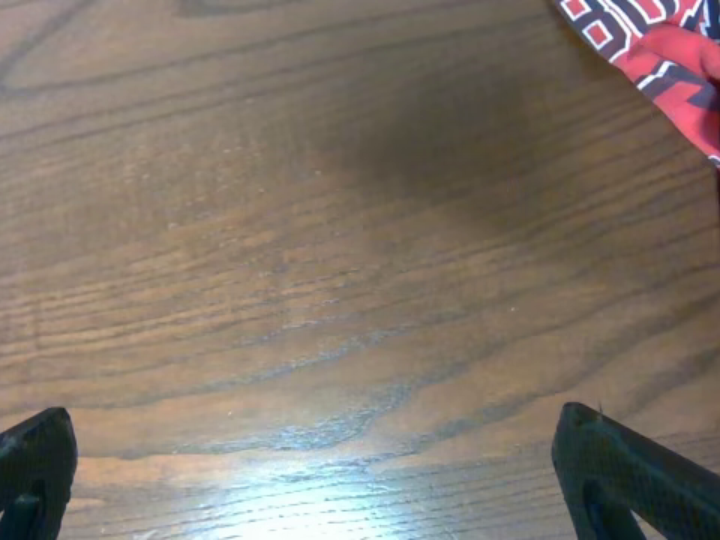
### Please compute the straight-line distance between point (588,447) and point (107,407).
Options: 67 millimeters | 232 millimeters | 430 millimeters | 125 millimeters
232 millimeters

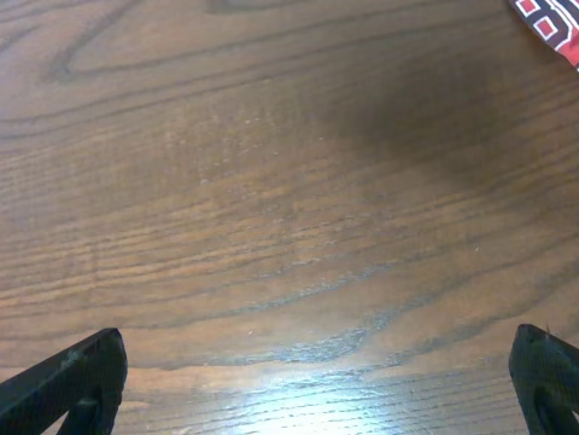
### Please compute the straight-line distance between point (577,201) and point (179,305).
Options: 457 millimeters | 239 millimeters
239 millimeters

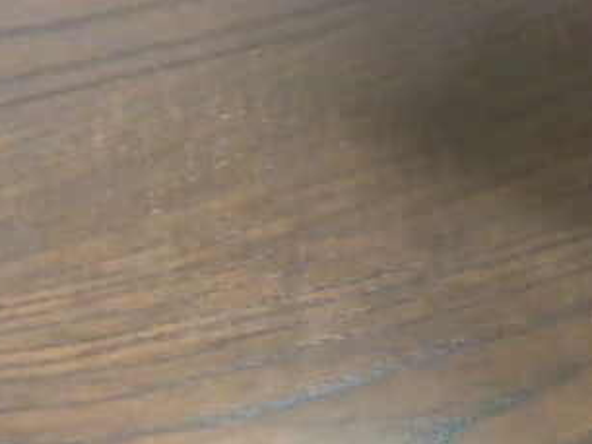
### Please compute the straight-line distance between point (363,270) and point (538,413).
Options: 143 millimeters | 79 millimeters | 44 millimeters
79 millimeters

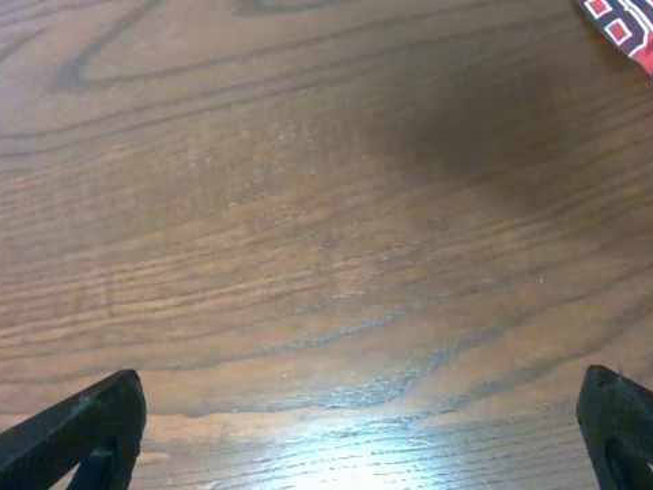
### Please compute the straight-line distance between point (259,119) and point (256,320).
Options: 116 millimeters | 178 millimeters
116 millimeters

